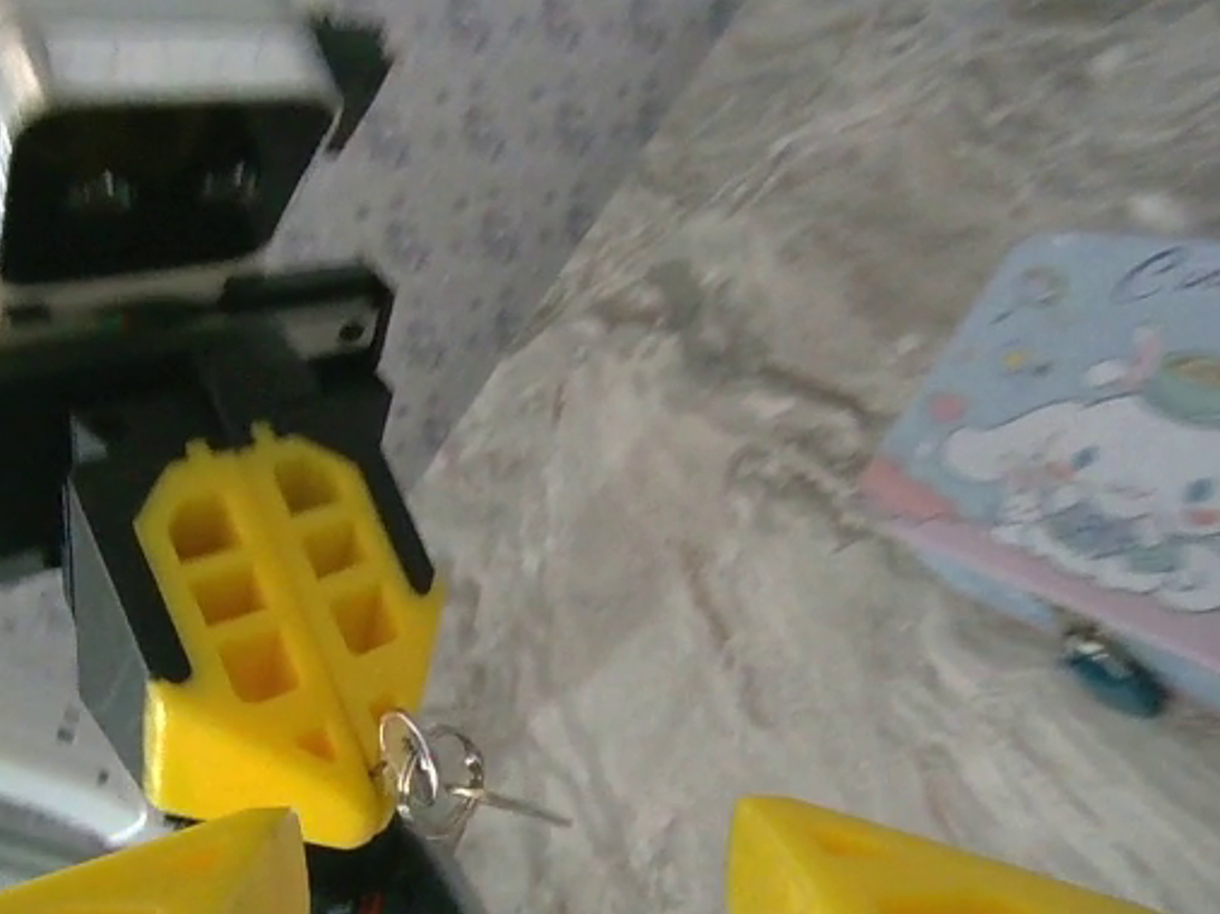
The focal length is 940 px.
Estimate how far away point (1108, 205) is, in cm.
42.4
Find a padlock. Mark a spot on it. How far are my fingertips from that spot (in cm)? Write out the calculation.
Where the fingertips would meet: pixel (516, 847), depth ≈ 9.3 cm
Padlock: pixel (1110, 679), depth ≈ 30.4 cm
Forward = object depth − fingertip depth = 30.4 − 9.3 = 21.1 cm
Right of the fingertips ≈ 19.7 cm
Down from the fingertips ≈ 2.6 cm
Distance = √(forward² + right² + down²) = √(21.1² + 19.7² + 2.6²) = 29.0 cm
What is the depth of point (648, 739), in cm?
46.7
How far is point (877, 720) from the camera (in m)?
0.386
